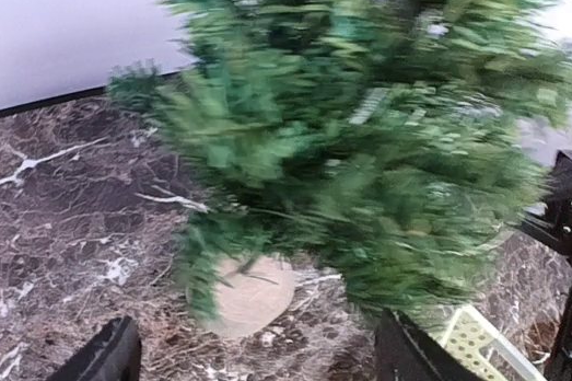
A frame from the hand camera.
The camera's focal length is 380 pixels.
If this photo were mirrored horizontally, which would appear on the right, the blurred tree located at (370, 114) or the stump located at (251, 295)?
The stump.
A robot computes the horizontal offset from the blurred tree located at (370, 114) to the stump located at (251, 295) in image pixels, with x increasing rightward. Is that offset positive or negative?
Negative.
